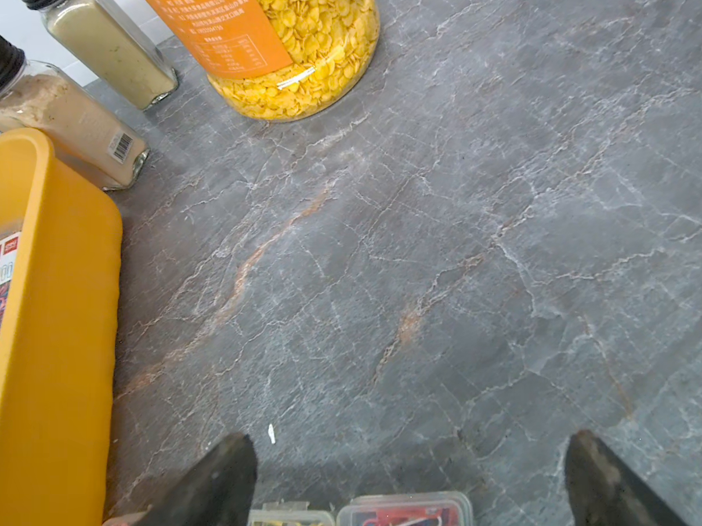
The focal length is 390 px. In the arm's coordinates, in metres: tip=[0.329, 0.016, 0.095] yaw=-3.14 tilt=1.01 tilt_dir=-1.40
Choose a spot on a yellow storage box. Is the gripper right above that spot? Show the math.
Yellow storage box: at (32, 501)
Spot straight below the gripper: (462, 460)
Gap right in the image ≈ -0.171 m
Gap up in the image ≈ -0.016 m
Image right, in the arm's axes = (cos(yaw), sin(yaw)) = (cos(-3.14), sin(-3.14)) = (-1.000, -0.002)
Image up, in the arm's axes = (-sin(yaw), cos(yaw)) = (0.002, -1.000)
Move = gap right · image right + gap up · image up = -0.171 · (-1.000, -0.002) + (-0.016) · (0.002, -1.000) = (0.171, 0.016) m
New position = tip + move = (0.329, 0.016) + (0.171, 0.016) = (0.500, 0.032) m
Length of the move = √(0.171² + 0.016²) = 0.172 m
Lined up (within 0.02 m)? 0.172 ≥ 0.02, so no
